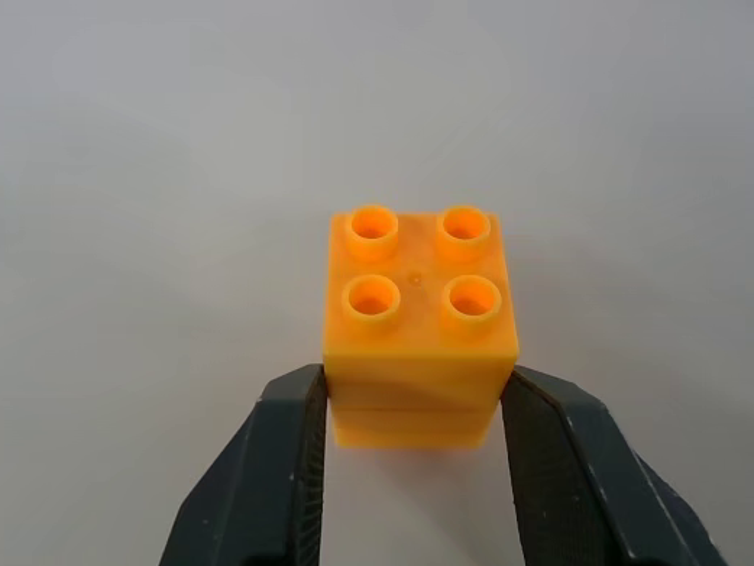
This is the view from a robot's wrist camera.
Question: How wide do my fingers need to spread to hold the cube in inches? Digits only.
Answer: 1.2

Question: Find the depth of the cube. Use inches. Digits only.
Answer: 3.6

